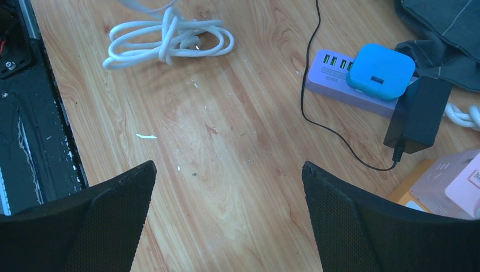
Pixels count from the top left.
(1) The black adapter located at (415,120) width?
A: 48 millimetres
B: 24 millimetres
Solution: A
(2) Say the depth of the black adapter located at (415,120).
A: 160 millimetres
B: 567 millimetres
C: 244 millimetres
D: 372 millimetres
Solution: C
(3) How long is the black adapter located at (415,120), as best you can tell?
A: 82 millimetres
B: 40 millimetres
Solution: A
